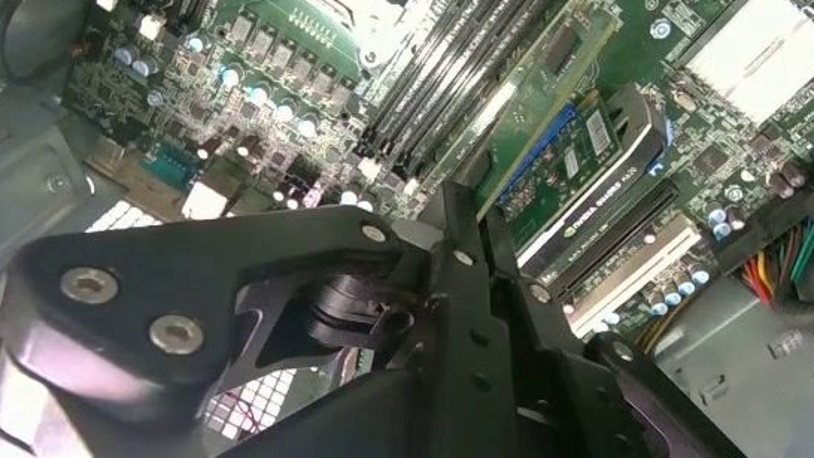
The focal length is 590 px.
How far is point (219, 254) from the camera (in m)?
0.090
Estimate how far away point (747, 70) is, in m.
0.239
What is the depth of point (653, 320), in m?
0.325
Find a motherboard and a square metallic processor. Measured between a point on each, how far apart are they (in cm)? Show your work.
Motherboard: at (638, 69), depth ≈ 25.5 cm
Square metallic processor: at (764, 49), depth ≈ 23.3 cm
Gap in the image plane ≈ 4.3 cm
Depth gap = 25.5 − 23.3 = 2.2 cm
Distance = √(gap in the image plane² + depth gap²) = √(4.3² + 2.2²) = 4.8 cm
